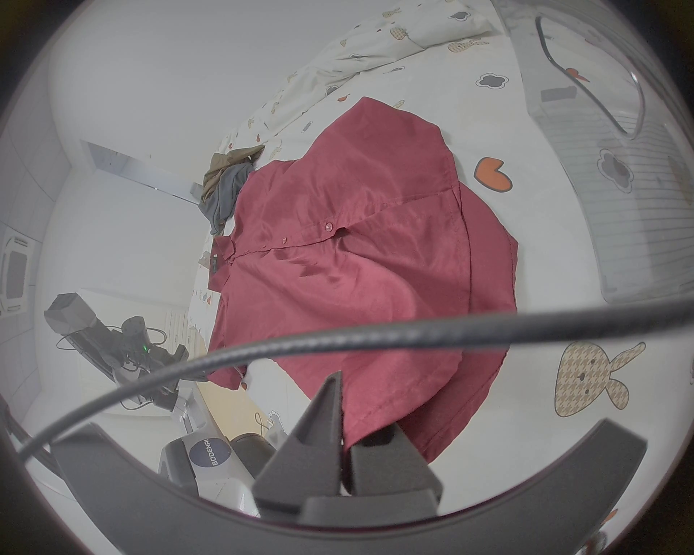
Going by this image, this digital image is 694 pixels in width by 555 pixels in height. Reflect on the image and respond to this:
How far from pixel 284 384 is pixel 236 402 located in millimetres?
1382

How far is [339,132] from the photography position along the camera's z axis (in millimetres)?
192

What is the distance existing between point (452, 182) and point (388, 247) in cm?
8.9

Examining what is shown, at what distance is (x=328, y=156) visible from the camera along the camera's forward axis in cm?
20.9

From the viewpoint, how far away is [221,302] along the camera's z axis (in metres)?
0.481

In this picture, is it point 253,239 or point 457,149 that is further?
point 253,239

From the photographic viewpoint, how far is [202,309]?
0.708 meters

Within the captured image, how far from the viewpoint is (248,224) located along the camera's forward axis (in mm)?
457

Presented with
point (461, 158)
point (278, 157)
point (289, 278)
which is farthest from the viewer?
point (278, 157)

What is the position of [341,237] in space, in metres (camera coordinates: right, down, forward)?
(-0.006, -0.050, 0.225)

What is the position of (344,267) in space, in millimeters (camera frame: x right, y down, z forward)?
(-3, -12, 209)

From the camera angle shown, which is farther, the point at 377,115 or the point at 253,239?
the point at 253,239

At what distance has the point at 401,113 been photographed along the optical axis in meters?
0.163

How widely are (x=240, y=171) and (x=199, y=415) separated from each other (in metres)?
0.805

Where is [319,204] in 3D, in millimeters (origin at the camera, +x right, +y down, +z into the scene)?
(-37, -99, 240)

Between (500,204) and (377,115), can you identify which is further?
(377,115)

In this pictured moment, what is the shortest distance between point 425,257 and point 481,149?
5.24 inches

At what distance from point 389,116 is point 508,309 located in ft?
0.737

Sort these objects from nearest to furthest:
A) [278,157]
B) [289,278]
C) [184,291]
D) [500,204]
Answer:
[500,204]
[289,278]
[278,157]
[184,291]

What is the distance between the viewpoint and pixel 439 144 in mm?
153

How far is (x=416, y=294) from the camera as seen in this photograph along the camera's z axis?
0.464 ft

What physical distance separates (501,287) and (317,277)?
186mm

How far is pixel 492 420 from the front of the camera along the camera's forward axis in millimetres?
98
